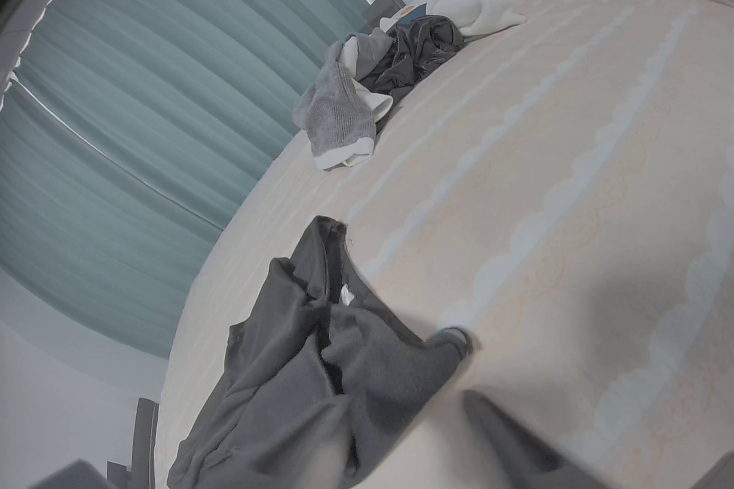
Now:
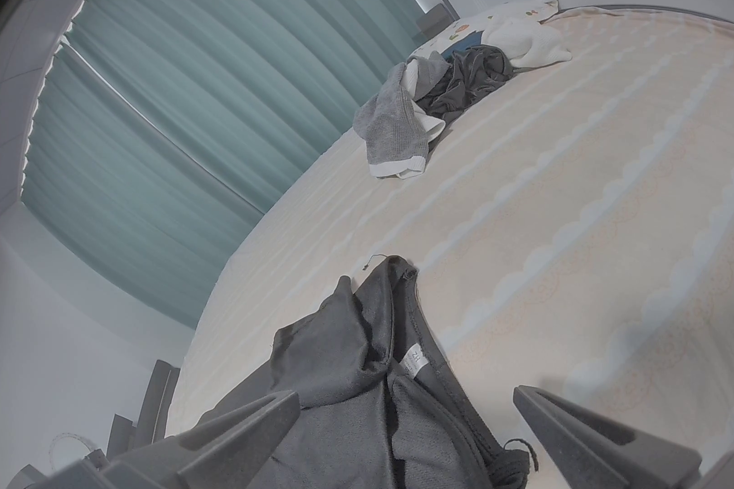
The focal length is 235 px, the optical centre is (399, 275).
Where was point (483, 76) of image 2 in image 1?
[431, 47]
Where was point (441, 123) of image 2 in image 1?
[388, 99]
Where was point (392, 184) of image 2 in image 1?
[340, 174]
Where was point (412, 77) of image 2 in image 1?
[351, 54]
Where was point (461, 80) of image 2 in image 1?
[407, 54]
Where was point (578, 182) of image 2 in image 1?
[560, 133]
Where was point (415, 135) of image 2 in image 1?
[359, 115]
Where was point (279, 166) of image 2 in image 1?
[232, 177]
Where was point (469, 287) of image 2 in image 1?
[438, 284]
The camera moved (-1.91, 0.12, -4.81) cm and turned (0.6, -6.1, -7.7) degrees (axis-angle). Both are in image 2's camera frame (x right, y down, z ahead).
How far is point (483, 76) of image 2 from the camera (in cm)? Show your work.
Match in image 1: (431, 47)
Lens distortion: too large to triangulate
Estimated depth ≈ 32.7 cm
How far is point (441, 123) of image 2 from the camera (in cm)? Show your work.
Match in image 1: (388, 99)
Lens distortion: too large to triangulate
Estimated depth ≈ 32.3 cm
